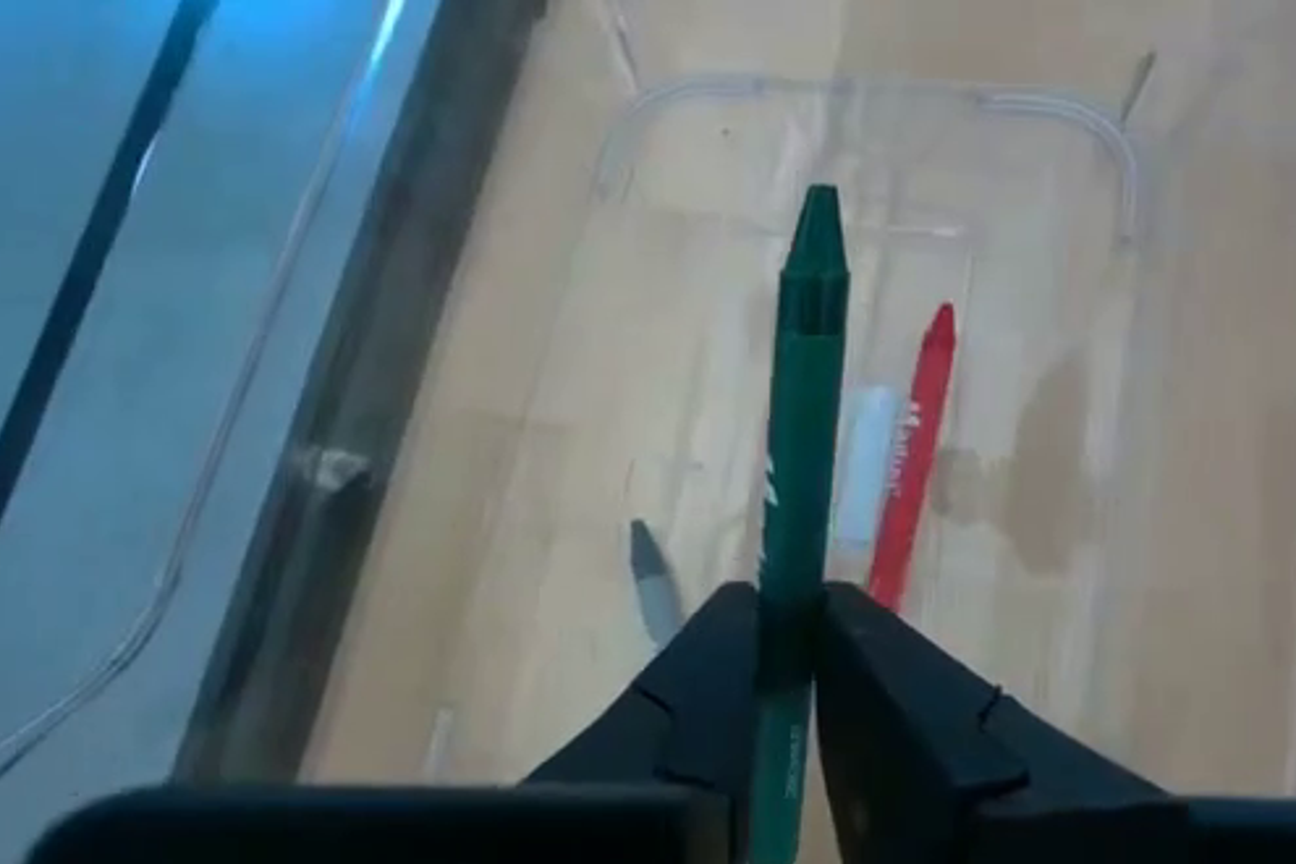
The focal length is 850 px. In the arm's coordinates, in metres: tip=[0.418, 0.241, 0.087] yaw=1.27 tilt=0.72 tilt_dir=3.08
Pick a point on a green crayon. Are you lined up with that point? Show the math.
Green crayon: at (792, 498)
Going straight down, the gripper lands at: (842, 695)
Gap right in the image: about 0.003 m
Gap up in the image: about 0.010 m
Image right, in the arm's axes = (cos(yaw), sin(yaw)) = (cos(1.27), sin(1.27)) = (0.296, 0.955)
Image up, in the arm's axes = (-sin(yaw), cos(yaw)) = (-0.955, 0.296)
Move = gap right * image right + gap up * image up = 0.003 * (0.296, 0.955) + 0.010 * (-0.955, 0.296) = (-0.009, 0.006) m
New position = tip + move = (0.418, 0.241) + (-0.009, 0.006) = (0.409, 0.247) m
Length of the move = sqrt((-0.009)^2 + 0.006^2) = 0.011 m
Lined up (within 0.02 m)? 0.011 < 0.02, so yes
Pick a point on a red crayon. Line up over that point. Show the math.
Red crayon: at (909, 454)
Going straight down, the gripper lands at: (842, 695)
Gap right in the image: about 0.020 m
Gap up in the image: about 0.055 m
Image right, in the arm's axes = (cos(yaw), sin(yaw)) = (cos(1.27), sin(1.27)) = (0.296, 0.955)
Image up, in the arm's axes = (-sin(yaw), cos(yaw)) = (-0.955, 0.296)
Move = gap right * image right + gap up * image up = 0.020 * (0.296, 0.955) + 0.055 * (-0.955, 0.296) = (-0.047, 0.035) m
New position = tip + move = (0.418, 0.241) + (-0.047, 0.035) = (0.371, 0.276) m
Length of the move = sqrt((-0.047)^2 + 0.035^2) = 0.059 m
Lined up before the move (within 0.02 m)? 0.059 >= 0.02, so no
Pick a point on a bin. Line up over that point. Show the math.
Bin: at (1100, 158)
Going straight down, the gripper lands at: (842, 695)
Gap right in the image: about 0.074 m
Gap up in the image: about 0.132 m
Image right, in the arm's axes = (cos(yaw), sin(yaw)) = (cos(1.27), sin(1.27)) = (0.296, 0.955)
Image up, in the arm's axes = (-sin(yaw), cos(yaw)) = (-0.955, 0.296)
Move = gap right * image right + gap up * image up = 0.074 * (0.296, 0.955) + 0.132 * (-0.955, 0.296) = (-0.104, 0.110) m
New position = tip + move = (0.418, 0.241) + (-0.104, 0.110) = (0.314, 0.351) m
Length of the move = sqrt((-0.104)^2 + 0.110^2) = 0.151 m
Lined up before the move (within 0.02 m)? 0.151 >= 0.02, so no
